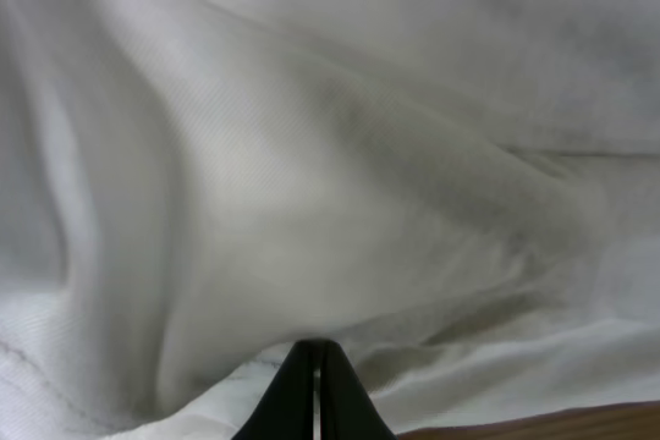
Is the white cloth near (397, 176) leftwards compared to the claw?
no
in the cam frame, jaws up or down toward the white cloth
up
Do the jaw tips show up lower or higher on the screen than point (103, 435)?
higher
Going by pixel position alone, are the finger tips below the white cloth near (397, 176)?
yes
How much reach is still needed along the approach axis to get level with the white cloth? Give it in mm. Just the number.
8
